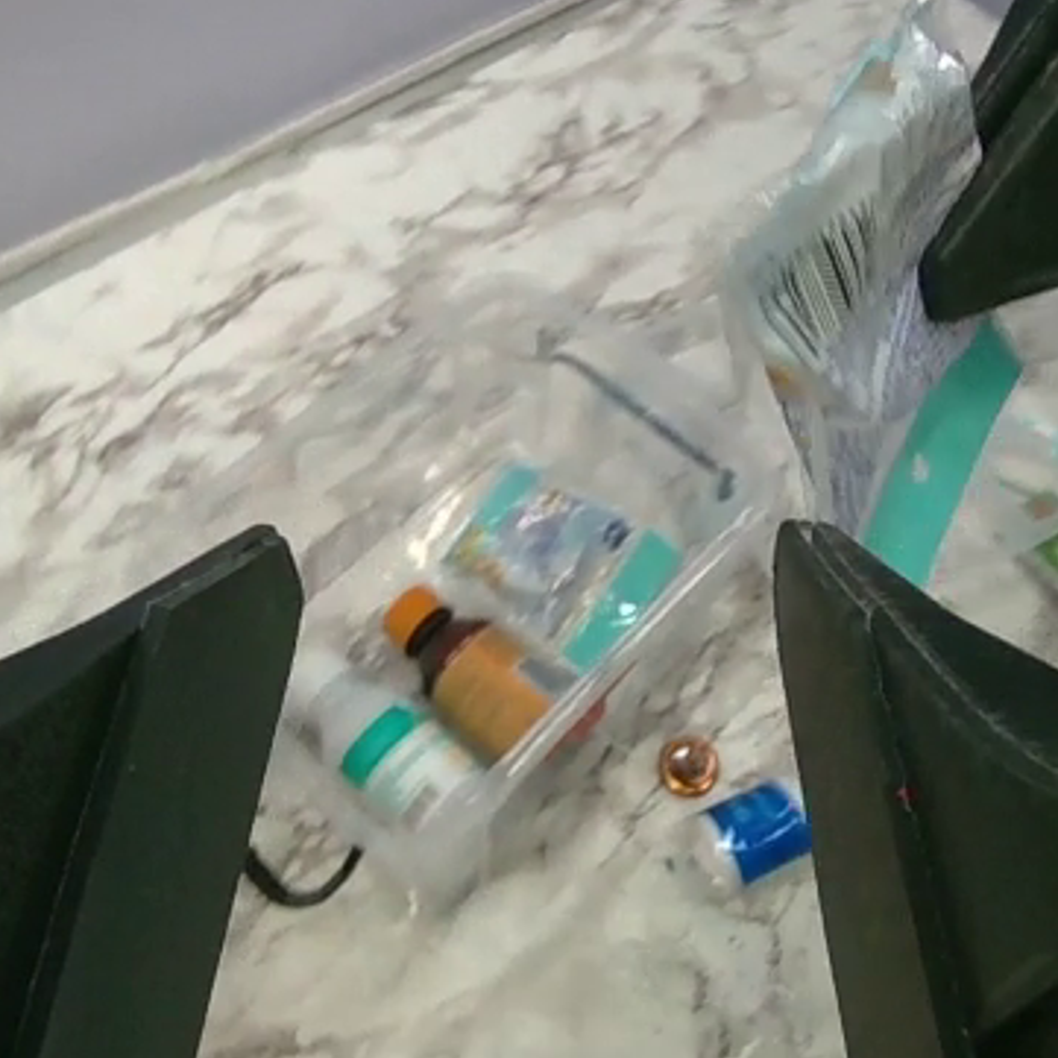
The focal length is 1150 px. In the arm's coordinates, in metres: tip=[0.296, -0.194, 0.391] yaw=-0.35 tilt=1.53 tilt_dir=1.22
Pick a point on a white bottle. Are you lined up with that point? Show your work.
White bottle: at (364, 728)
Where the gripper would land if lowered straight down: (527, 1035)
Error right in the image ≈ -0.069 m
Error up in the image ≈ 0.105 m
Image right, in the arm's axes = (cos(yaw), sin(yaw)) = (cos(-0.35), sin(-0.35)) = (0.939, -0.343)
Image up, in the arm's axes = (-sin(yaw), cos(yaw)) = (0.343, 0.939)
Move = error right × image right + error up × image up = -0.069 × (0.939, -0.343) + 0.105 × (0.343, 0.939) = (-0.029, 0.122) m
Target = tip + move = (0.296, -0.194) + (-0.029, 0.122) = (0.267, -0.072) m
Distance to move = √((-0.029)² + 0.122²) = 0.125 m
Lined up (within 0.02 m)? 0.125 ≥ 0.02, so no
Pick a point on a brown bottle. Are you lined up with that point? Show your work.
Brown bottle: at (490, 690)
Where the gripper would land if lowered straight down: (527, 1035)
Error right in the image ≈ -0.018 m
Error up in the image ≈ 0.121 m
Image right, in the arm's axes = (cos(yaw), sin(yaw)) = (cos(-0.35), sin(-0.35)) = (0.939, -0.343)
Image up, in the arm's axes = (-sin(yaw), cos(yaw)) = (0.343, 0.939)
Move = error right × image right + error up × image up = -0.018 × (0.939, -0.343) + 0.121 × (0.343, 0.939) = (0.025, 0.120) m
Target = tip + move = (0.296, -0.194) + (0.025, 0.120) = (0.321, -0.074) m
Distance to move = √(0.025² + 0.120²) = 0.123 m
Lined up (within 0.02 m)? 0.123 ≥ 0.02, so no
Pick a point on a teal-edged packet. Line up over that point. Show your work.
Teal-edged packet: at (567, 564)
Where the gripper would land if lowered straight down: (527, 1035)
Error right in the image ≈ 0.014 m
Error up in the image ≈ 0.186 m
Image right, in the arm's axes = (cos(yaw), sin(yaw)) = (cos(-0.35), sin(-0.35)) = (0.939, -0.343)
Image up, in the arm's axes = (-sin(yaw), cos(yaw)) = (0.343, 0.939)
Move = error right × image right + error up × image up = 0.014 × (0.939, -0.343) + 0.186 × (0.343, 0.939) = (0.077, 0.170) m
Target = tip + move = (0.296, -0.194) + (0.077, 0.170) = (0.373, -0.024) m
Distance to move = √(0.077² + 0.170²) = 0.187 m
Lined up already (within 0.02 m)? 0.187 ≥ 0.02, so no
